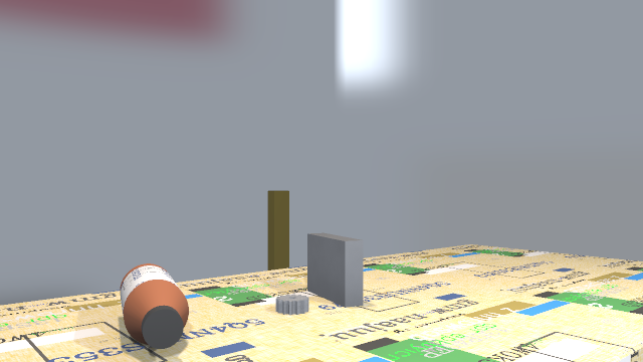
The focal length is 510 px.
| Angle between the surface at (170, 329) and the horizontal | 90° |
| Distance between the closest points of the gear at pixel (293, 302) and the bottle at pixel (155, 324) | 0.102m |
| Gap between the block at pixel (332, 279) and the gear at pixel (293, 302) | 0.041m |
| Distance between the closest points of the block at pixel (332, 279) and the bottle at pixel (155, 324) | 0.175m |
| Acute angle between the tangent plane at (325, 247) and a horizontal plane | 90° |
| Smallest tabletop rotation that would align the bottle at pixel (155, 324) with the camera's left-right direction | 67° |
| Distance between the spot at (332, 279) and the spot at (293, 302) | 0.072m |
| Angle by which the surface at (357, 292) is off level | 90° |
